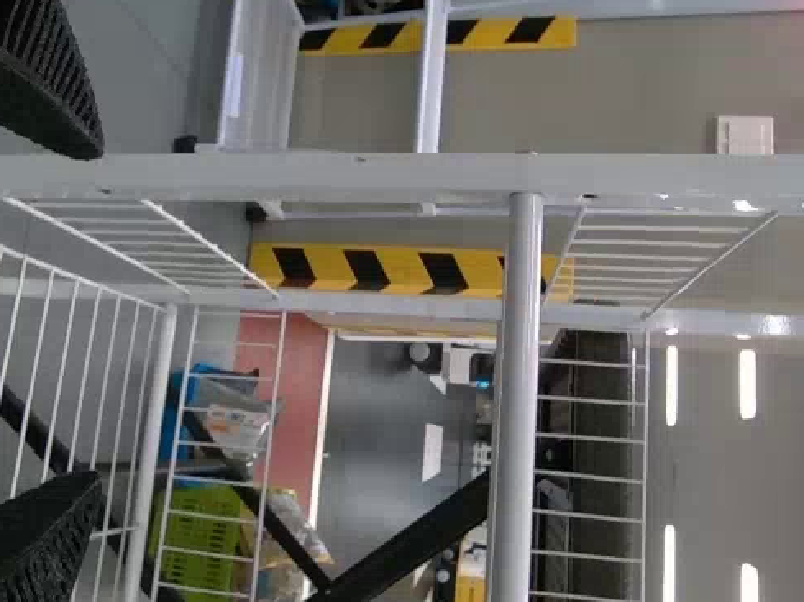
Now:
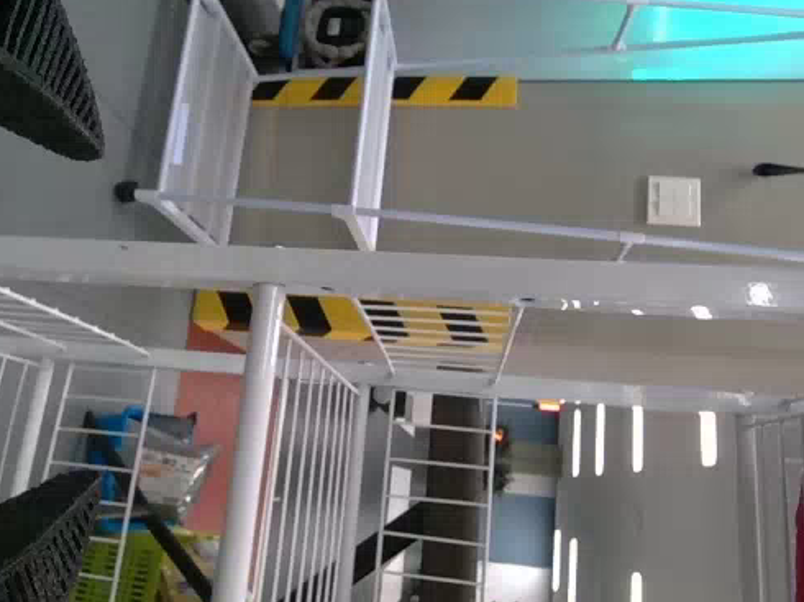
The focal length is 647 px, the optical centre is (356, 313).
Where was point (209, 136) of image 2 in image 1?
[261, 86]
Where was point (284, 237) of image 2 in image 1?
hidden
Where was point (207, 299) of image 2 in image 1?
[262, 255]
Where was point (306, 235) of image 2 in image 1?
hidden
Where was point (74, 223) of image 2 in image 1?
hidden
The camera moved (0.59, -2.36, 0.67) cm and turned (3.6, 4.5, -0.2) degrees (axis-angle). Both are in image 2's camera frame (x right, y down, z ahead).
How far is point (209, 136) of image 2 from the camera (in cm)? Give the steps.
Match in image 1: (261, 86)
Lens distortion: small
Without the rotation = (261, 86) rotated by (-3.6, -4.5, 0.2) degrees = (212, 127)
Parallax in y = 127 - 136 = -9 px, too small to triangulate
Depth by eye ≈ 156.4 cm
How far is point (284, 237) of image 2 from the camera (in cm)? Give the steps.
Match in image 1: hidden, so can't triangulate
Depth by eye ≈ 172.9 cm
